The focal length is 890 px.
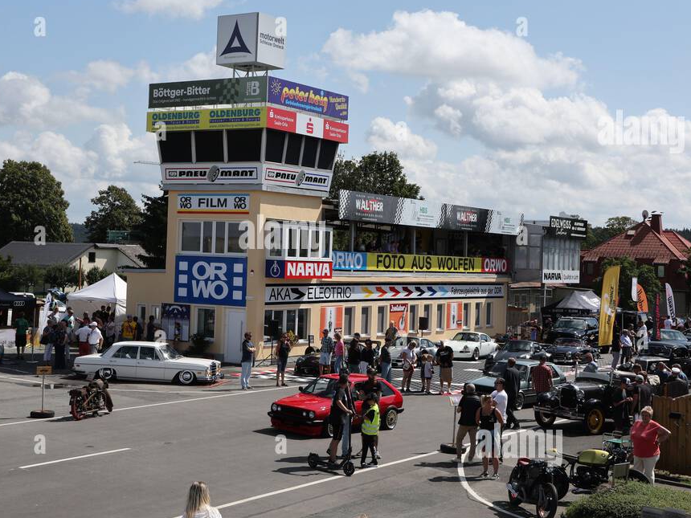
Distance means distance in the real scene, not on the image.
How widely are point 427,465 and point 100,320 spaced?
21.7m

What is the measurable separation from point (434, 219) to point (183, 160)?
17.2m

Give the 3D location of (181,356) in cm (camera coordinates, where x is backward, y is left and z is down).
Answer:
(-2904, 542, 325)

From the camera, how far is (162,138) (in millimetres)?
37658

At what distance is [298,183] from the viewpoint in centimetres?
3782

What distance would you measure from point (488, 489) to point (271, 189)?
22.0 m

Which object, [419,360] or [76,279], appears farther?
[76,279]

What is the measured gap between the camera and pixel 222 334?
35965 mm

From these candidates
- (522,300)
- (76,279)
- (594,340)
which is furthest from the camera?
(76,279)

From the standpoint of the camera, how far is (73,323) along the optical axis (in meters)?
36.9

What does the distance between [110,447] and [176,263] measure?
19.5 m

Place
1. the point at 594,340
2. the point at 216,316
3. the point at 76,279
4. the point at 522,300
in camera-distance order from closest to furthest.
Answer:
the point at 216,316, the point at 594,340, the point at 522,300, the point at 76,279

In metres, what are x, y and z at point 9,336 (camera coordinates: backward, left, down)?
(-37.86, 14.72, 3.41)

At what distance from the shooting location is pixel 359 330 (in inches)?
1695

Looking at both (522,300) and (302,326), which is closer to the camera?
(302,326)

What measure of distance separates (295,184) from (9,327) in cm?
1875

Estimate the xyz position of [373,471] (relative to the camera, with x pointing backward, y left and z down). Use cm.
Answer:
(-1722, -53, 413)

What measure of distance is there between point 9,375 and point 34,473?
15.0 m

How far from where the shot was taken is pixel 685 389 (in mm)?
26449

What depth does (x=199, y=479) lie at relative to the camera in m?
15.8

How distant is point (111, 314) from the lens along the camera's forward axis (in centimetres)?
3851

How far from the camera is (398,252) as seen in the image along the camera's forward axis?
160 ft

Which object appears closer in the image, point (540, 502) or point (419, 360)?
point (540, 502)
